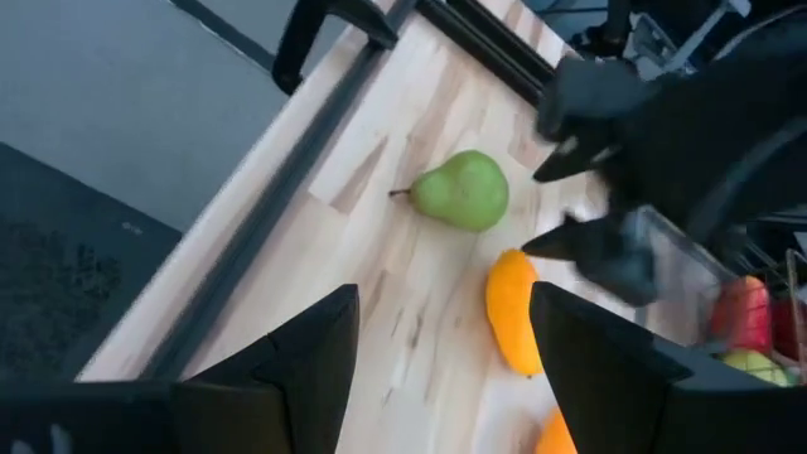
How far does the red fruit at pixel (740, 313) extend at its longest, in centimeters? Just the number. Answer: 9.3
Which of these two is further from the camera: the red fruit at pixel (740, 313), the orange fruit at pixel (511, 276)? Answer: red fruit
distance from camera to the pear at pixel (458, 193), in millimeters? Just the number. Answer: 365
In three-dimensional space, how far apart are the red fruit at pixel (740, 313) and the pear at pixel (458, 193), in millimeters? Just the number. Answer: 449
